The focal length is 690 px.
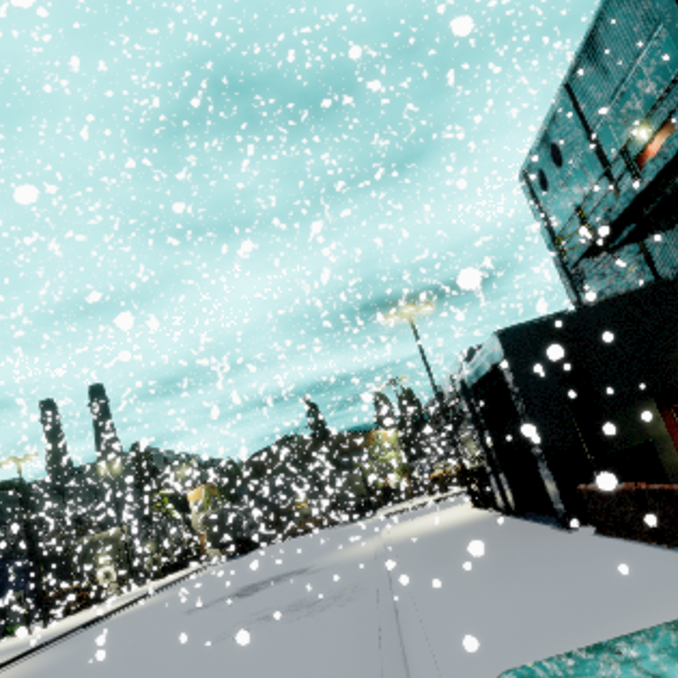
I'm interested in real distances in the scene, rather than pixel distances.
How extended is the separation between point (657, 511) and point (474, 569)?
4713 millimetres

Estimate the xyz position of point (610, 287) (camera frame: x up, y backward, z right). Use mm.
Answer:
(2339, -30401, 11577)

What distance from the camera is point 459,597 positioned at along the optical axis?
496 inches

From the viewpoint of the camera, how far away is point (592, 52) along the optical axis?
25018 millimetres

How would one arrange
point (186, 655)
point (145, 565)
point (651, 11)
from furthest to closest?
point (145, 565) > point (651, 11) > point (186, 655)

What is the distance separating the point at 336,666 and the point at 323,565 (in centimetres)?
1893

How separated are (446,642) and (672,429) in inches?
401

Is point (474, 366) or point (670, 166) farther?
point (474, 366)

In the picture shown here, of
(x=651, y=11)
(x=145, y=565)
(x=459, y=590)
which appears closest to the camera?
(x=459, y=590)

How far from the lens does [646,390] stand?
57.0 feet

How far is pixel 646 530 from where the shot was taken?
12.3 meters

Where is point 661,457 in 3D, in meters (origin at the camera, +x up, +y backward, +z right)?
(-2.74, -17.07, 7.59)

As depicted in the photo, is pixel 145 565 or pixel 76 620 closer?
pixel 76 620

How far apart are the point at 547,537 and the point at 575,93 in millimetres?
18472

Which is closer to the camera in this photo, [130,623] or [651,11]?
[651,11]

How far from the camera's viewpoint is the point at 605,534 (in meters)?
14.4

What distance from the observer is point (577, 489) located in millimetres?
15158

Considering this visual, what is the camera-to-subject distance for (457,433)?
81.4 m

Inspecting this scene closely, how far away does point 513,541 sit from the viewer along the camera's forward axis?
57.9 feet

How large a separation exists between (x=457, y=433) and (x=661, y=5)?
6481 centimetres

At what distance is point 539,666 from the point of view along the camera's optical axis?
3881 mm

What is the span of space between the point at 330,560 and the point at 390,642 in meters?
20.0

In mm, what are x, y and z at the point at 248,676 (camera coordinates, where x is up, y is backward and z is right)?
(-5963, -12576, -1655)
